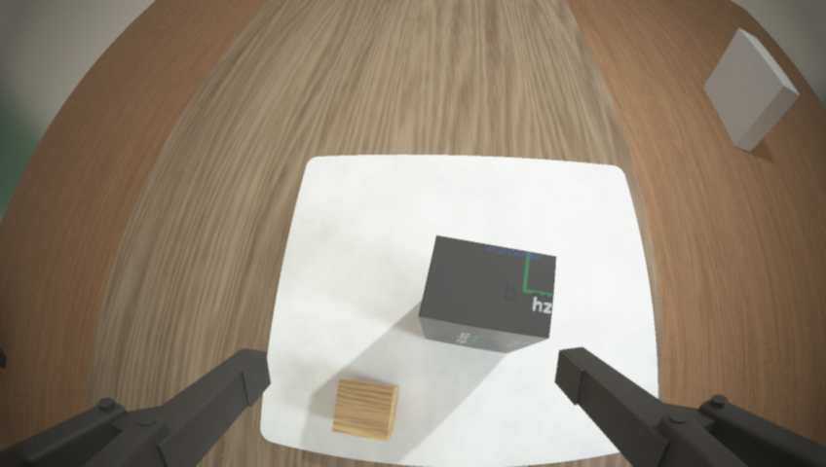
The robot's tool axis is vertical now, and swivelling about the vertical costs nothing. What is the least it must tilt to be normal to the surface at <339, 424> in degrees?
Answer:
0
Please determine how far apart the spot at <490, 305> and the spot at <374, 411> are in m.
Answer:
0.11
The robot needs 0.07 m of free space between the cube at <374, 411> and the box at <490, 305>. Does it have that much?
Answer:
No
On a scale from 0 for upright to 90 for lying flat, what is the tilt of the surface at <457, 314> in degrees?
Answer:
90
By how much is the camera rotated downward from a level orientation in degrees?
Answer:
65
